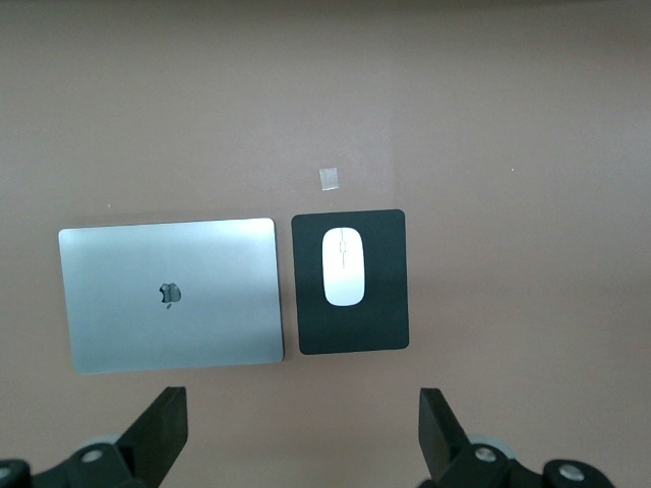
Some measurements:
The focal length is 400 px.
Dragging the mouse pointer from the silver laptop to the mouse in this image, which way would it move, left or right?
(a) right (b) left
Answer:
a
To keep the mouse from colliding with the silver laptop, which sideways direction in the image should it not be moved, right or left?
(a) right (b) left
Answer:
b
